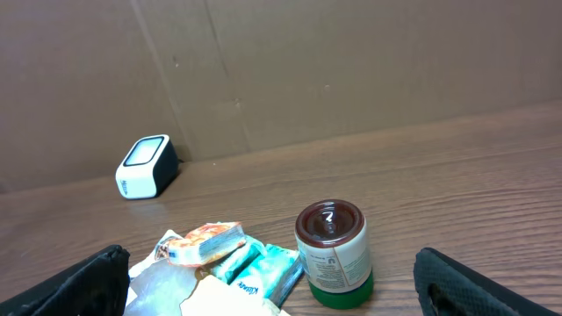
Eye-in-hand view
Tell me how far the end effector's fingertips are from the green packet @ (225, 268). Answer: 22.4cm
